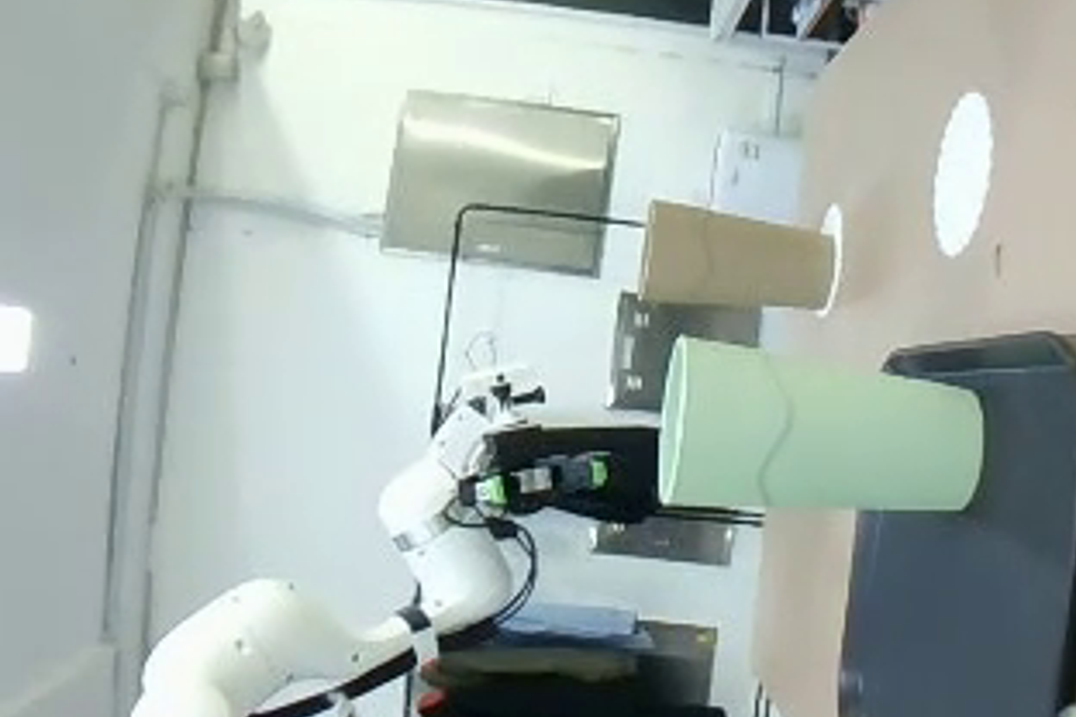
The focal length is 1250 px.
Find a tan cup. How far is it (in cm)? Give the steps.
Position in the image: (708, 256)
Opposite edges: (735, 305), (743, 220)
Size in pixels = √((743 − 735)² + (305 − 220)²) = 85 px
Actual size ≈ 7.0 cm
Distance from the camera = focal length × actual size / size in pixels = 1250 × 7.0 / 85 = 102.9 cm
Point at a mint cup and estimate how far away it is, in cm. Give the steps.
Position in the image: (763, 429)
Opposite edges: (664, 421), (981, 437)
Size in pixels = √((981 − 664)² + (437 − 421)²) = 317 px
Actual size ≈ 16.0 cm
Distance from the camera = focal length × actual size / size in pixels = 1250 × 16.0 / 317 = 63.1 cm
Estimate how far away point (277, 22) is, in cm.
428.9
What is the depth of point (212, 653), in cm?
107.4
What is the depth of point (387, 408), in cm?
433.1
